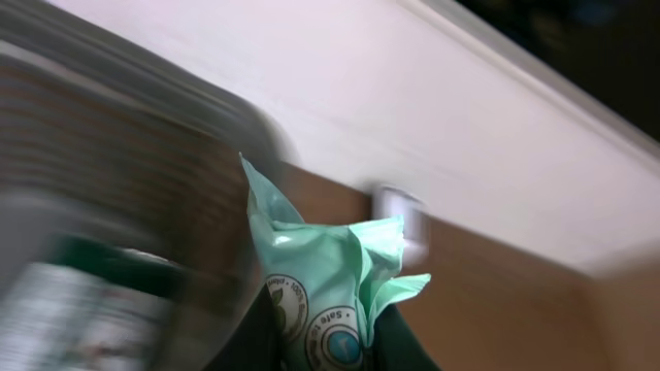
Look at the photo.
Input: The spot at <260, 104>: less than 37 cm from camera? Reply YES or NO.
Output: NO
Input: Which sits closer to the camera, the spot at <28, 269> or the spot at <442, 290>, in this frame? Answer in a sentence.
Output: Between the spot at <28, 269> and the spot at <442, 290>, the one closer to the camera is the spot at <28, 269>.
Input: Compute the depth of the spot at <216, 314> in camera coordinates. Answer in a sentence.
Output: The depth of the spot at <216, 314> is 44.1 cm.
Input: When you look at this photo, can you tell me which of the two, the spot at <564, 227> or the spot at <539, 172>, is positioned farther away from the camera that took it? Answer in a sentence.
Output: Checking the spot at <564, 227> against the spot at <539, 172>, the farther from the camera turns out to be the spot at <564, 227>.
Input: What's the distance from my viewpoint to the spot at <529, 42>? Answer in a sentence.
Output: The camera is separated from the spot at <529, 42> by 54.5 cm.
